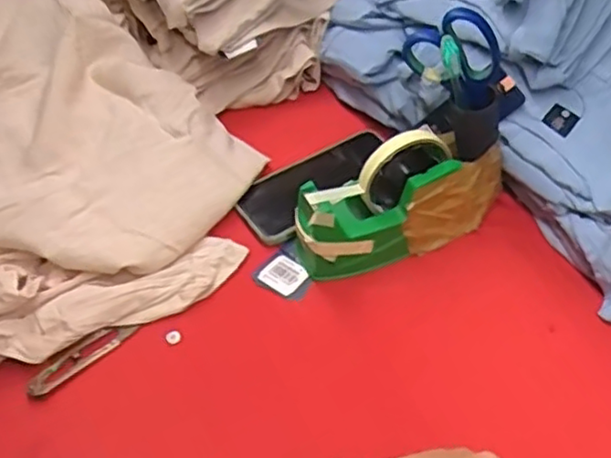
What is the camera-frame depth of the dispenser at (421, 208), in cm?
56.7
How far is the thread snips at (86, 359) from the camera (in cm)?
51.5
